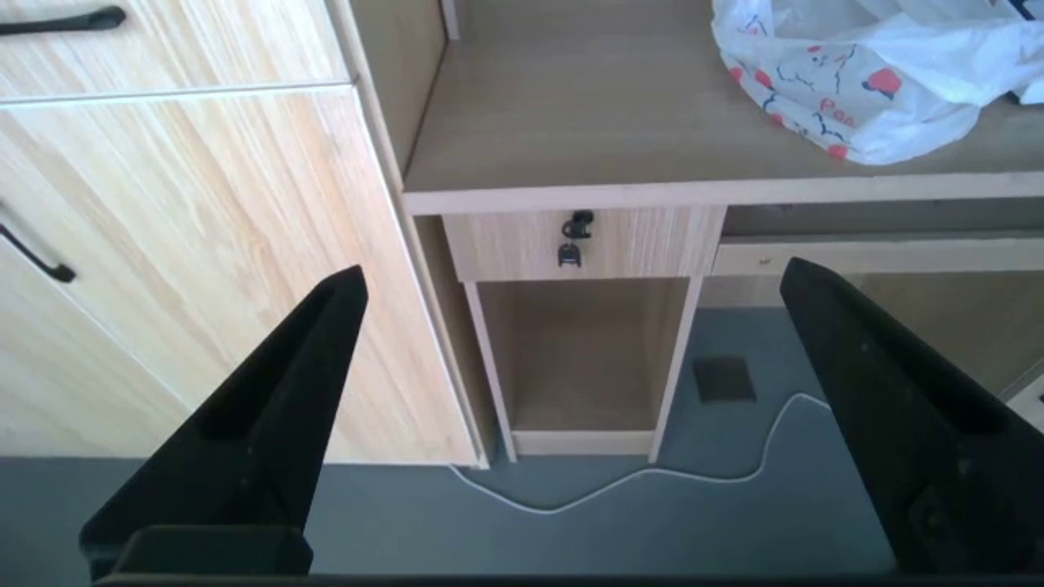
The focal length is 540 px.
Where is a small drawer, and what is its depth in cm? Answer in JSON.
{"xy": [650, 242], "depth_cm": 56.4}
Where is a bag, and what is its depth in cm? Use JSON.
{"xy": [875, 80], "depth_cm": 45.7}
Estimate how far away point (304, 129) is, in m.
0.455
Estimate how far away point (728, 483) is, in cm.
100.3
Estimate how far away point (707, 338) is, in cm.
119.7
